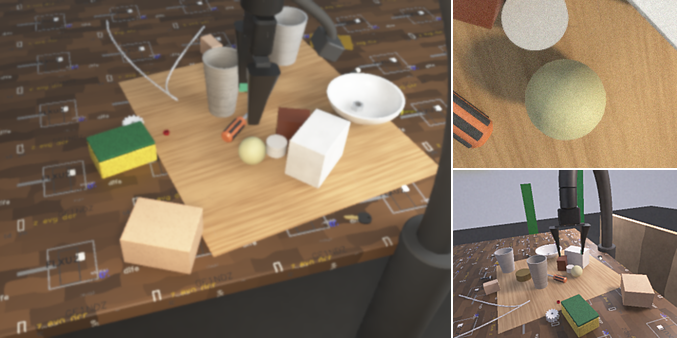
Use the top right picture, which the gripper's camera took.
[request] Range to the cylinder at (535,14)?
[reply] Roughly 161 mm from the viewpoint.
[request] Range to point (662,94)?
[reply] Roughly 208 mm from the viewpoint.
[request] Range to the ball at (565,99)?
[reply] Roughly 160 mm from the viewpoint.
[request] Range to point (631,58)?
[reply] Roughly 196 mm from the viewpoint.
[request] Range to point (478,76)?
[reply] Roughly 195 mm from the viewpoint.
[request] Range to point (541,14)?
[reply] Roughly 161 mm from the viewpoint.
